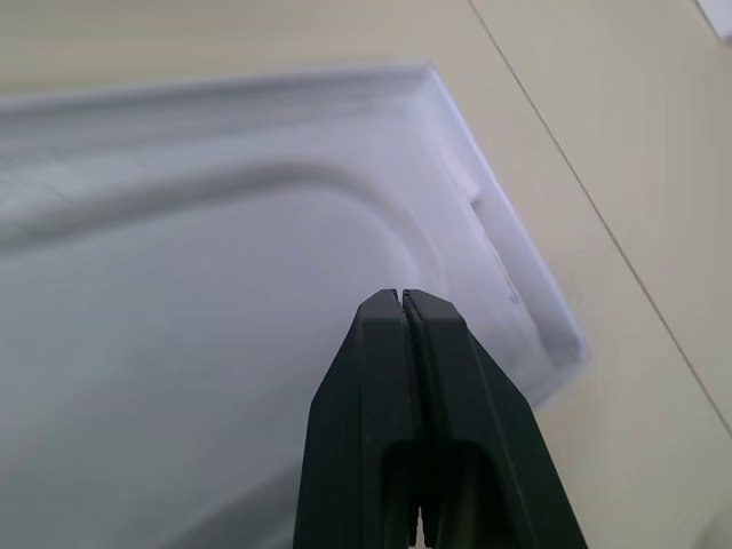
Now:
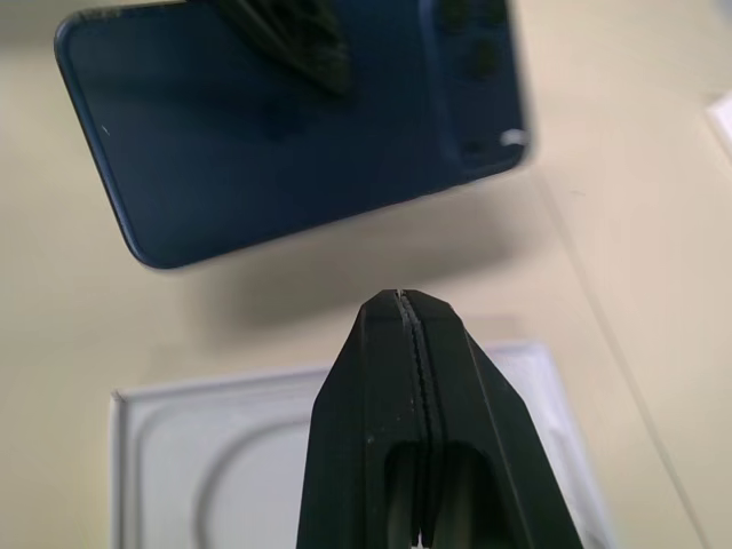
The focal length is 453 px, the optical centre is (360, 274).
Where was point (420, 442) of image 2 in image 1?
on the gripper
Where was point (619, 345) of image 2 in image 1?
[530, 100]
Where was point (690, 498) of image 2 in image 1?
[631, 267]
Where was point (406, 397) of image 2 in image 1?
on the gripper
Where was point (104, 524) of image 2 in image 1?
out of view
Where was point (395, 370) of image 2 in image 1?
on the gripper
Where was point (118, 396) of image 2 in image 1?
out of view
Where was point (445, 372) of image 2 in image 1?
on the gripper
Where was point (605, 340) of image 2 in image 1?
[513, 93]
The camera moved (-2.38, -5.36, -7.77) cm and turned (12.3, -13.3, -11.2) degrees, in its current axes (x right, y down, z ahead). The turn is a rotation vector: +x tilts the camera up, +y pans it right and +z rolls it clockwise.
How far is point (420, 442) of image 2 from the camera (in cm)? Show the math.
Same point in image 1: it moves with the camera, so can't triangulate
Estimated depth ≈ 5.8 cm
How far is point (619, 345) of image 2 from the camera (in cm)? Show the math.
Same point in image 1: (530, 100)
Lens distortion: small
With the camera's turn undone = (530, 100) rotated by (-12.3, 13.3, 11.2) degrees = (675, 238)
Disparity in y = 238 - 345 = -107 px
Pixels from centre = 238 - 274 = -36 px
Depth = (focal length · move down - pixels from centre · move ahead) / disparity = (453 · (-5.36) - (-36) · (-7.77)) / (-107) = (-2428.08 - 279.72) / (-107) = -2707.8 / (-107) = 25.3 cm
